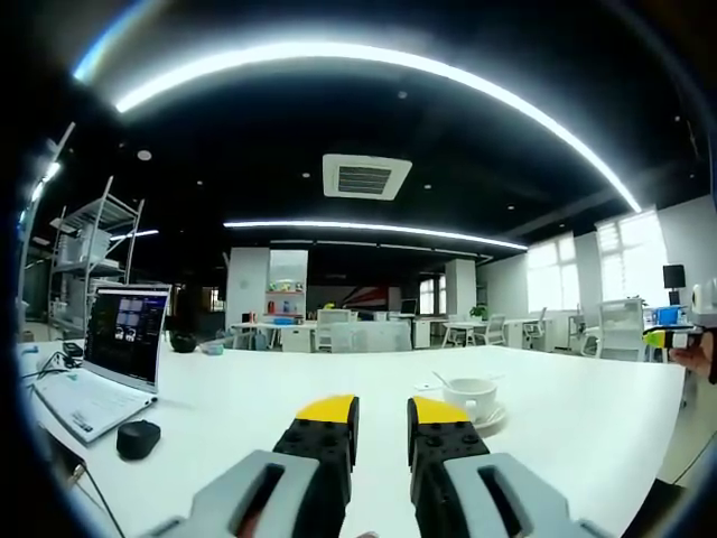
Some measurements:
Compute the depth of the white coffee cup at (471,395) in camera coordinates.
0.34 metres

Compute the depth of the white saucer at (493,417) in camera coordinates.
0.35 metres

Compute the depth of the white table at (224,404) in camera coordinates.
0.39 metres

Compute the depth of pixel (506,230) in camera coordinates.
4.24 metres

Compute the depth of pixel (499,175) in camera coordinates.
2.47 metres

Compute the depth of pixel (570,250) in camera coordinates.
3.94 metres

